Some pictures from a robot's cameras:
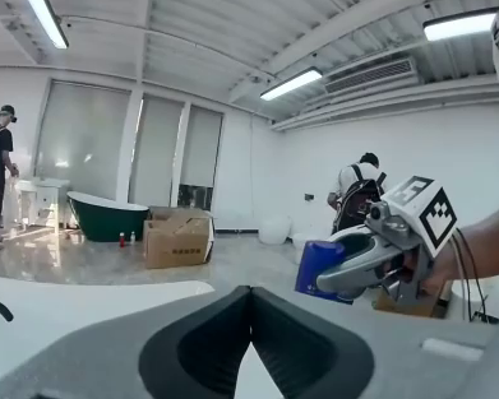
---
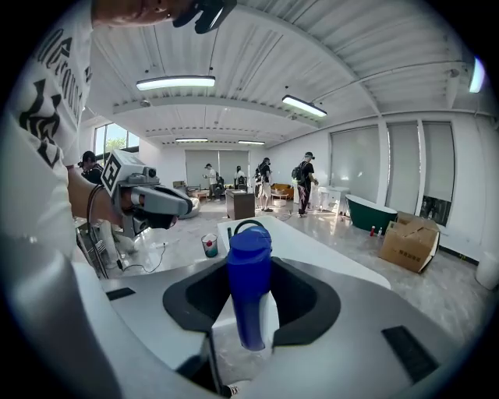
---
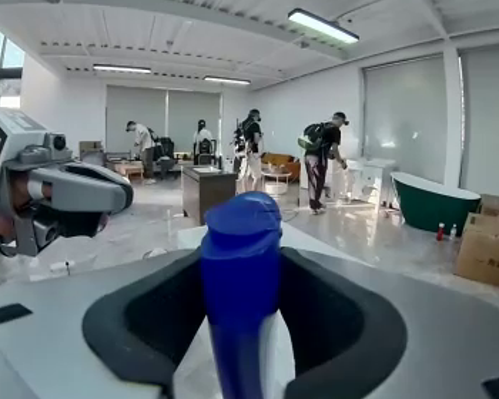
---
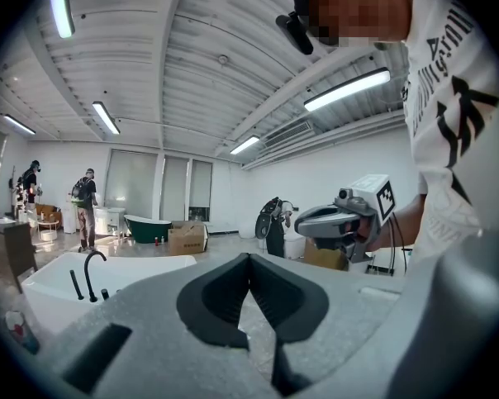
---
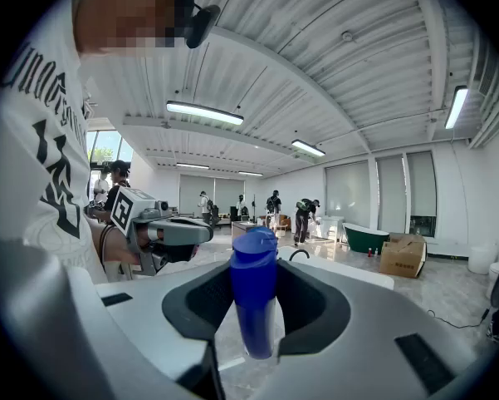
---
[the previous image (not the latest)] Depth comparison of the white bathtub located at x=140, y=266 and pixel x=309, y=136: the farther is pixel x=309, y=136.
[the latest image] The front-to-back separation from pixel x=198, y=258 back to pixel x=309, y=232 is 1.51 m.
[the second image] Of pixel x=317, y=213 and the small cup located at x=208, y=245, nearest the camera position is the small cup located at x=208, y=245.
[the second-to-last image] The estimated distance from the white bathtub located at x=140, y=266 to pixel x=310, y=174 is 3.62 m.
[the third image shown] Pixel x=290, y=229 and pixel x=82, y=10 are 3.63 m apart.
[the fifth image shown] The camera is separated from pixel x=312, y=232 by 3.97 m.
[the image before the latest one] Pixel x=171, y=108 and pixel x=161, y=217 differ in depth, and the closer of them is pixel x=171, y=108.
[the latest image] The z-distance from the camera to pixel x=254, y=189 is 5.66 m.
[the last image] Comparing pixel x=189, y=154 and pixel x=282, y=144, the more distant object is pixel x=189, y=154.
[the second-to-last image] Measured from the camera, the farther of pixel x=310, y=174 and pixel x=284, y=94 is pixel x=310, y=174.
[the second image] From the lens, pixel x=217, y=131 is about 3.95 m away.
